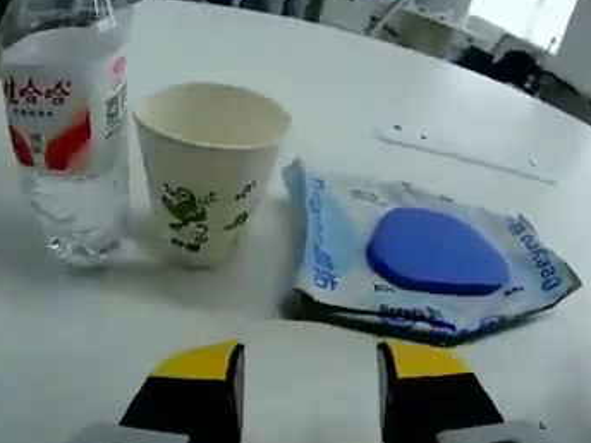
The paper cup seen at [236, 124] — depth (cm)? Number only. 19.3
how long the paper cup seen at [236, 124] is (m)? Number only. 0.086
